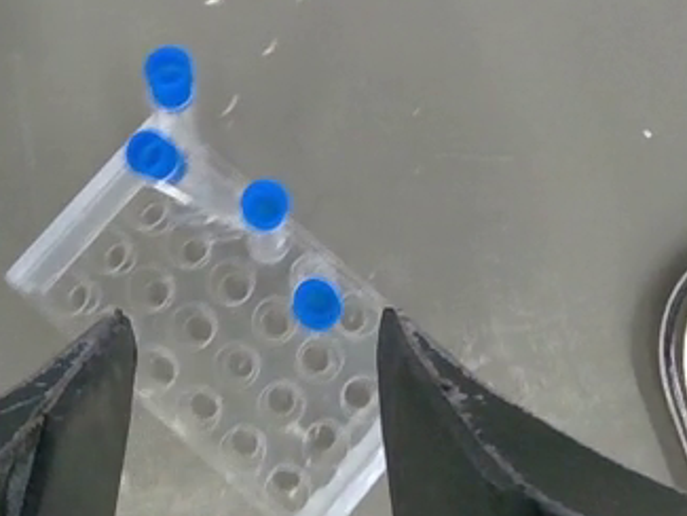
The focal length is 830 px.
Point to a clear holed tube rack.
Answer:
(235, 404)

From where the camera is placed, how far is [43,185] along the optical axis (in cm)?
29.9

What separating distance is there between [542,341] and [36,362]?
183 mm

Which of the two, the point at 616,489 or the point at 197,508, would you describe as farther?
the point at 197,508

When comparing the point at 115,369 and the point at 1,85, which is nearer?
the point at 115,369

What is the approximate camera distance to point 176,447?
29.3 centimetres

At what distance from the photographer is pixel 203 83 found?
308mm

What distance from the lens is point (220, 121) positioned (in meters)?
0.307

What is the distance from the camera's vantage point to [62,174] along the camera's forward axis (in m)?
0.300

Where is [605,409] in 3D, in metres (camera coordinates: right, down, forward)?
(0.094, 0.054, 0.309)

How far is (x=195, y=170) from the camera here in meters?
0.304

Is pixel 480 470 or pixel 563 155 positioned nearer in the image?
pixel 480 470

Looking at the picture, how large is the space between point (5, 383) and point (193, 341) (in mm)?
69

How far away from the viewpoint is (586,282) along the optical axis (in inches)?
12.33

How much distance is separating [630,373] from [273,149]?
15.4cm

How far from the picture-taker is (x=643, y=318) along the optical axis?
314mm

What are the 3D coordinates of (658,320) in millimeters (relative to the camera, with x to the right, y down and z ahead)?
(115, 22, 314)

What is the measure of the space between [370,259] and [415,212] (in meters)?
0.024
